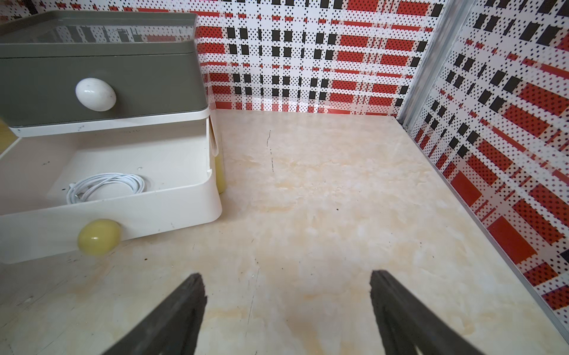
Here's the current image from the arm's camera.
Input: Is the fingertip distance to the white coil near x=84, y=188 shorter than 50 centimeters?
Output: yes
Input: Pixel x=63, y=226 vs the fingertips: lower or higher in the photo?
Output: higher
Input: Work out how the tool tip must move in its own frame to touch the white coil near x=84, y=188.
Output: 23.4 centimeters to the left; 2.7 centimeters down; 13.2 centimeters forward
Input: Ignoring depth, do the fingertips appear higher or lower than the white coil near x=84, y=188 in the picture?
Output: lower
